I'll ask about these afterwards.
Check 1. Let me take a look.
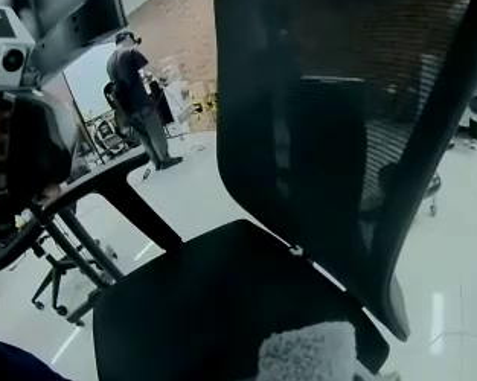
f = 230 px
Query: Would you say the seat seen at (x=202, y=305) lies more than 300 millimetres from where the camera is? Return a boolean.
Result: True
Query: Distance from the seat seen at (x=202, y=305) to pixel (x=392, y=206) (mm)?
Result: 379
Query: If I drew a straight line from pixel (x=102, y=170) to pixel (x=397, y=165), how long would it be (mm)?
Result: 520
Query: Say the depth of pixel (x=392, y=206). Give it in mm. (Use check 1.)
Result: 161
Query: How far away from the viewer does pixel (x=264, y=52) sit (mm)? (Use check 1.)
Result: 331
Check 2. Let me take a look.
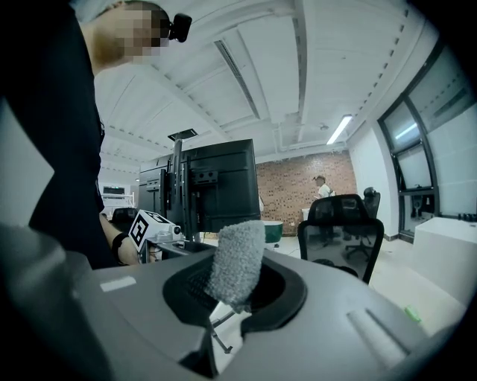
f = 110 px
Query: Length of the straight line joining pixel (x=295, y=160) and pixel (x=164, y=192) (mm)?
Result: 3662
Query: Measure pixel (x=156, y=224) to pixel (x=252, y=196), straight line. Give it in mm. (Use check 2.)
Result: 666
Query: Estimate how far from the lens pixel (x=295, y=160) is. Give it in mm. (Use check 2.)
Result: 3362
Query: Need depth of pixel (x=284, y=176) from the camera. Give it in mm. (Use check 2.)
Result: 3458
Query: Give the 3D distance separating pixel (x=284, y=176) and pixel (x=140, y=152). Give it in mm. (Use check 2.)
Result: 4412
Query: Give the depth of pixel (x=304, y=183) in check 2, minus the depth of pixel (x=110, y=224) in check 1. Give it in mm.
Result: 1113
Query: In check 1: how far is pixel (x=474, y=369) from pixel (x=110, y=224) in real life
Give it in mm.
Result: 2647
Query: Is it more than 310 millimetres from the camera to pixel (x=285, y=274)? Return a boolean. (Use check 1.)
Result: True
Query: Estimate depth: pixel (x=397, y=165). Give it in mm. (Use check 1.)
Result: 158
